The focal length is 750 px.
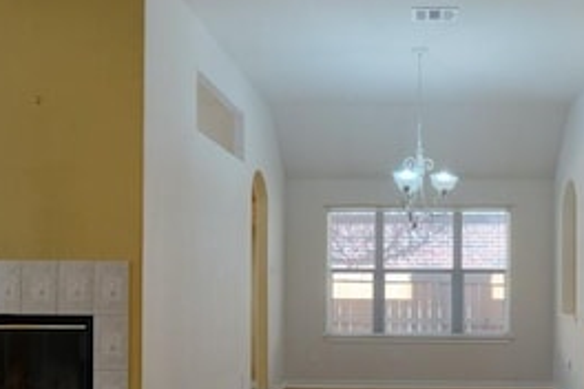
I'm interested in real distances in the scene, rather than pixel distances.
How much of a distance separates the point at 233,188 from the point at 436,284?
3.67 metres

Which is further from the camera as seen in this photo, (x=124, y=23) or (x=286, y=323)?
(x=286, y=323)

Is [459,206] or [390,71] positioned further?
[459,206]

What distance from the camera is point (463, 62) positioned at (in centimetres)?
655

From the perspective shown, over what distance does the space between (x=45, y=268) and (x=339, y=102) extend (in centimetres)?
448

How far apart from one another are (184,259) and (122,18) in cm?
156

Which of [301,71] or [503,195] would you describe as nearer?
[301,71]

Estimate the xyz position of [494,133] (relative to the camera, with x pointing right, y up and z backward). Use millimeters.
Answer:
(2331, 691, -8477)

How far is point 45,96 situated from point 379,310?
5642 mm

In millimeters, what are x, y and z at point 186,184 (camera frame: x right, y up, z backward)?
(-695, 50, -5297)

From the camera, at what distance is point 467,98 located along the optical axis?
780cm

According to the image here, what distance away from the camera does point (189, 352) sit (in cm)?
521

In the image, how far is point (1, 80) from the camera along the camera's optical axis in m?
4.72

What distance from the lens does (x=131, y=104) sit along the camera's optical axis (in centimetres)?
455

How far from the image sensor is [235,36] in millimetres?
6118

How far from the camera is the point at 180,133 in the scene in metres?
5.18

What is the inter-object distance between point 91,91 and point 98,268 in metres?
1.02

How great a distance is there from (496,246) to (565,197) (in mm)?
1235

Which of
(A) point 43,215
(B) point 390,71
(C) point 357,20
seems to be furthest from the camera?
(B) point 390,71

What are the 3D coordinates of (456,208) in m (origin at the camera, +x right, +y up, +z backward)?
(2.07, -0.19, -9.21)

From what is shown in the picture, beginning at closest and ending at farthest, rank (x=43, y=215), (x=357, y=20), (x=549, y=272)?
(x=43, y=215) → (x=357, y=20) → (x=549, y=272)

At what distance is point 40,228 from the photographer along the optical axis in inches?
180

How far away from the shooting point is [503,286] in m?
9.10
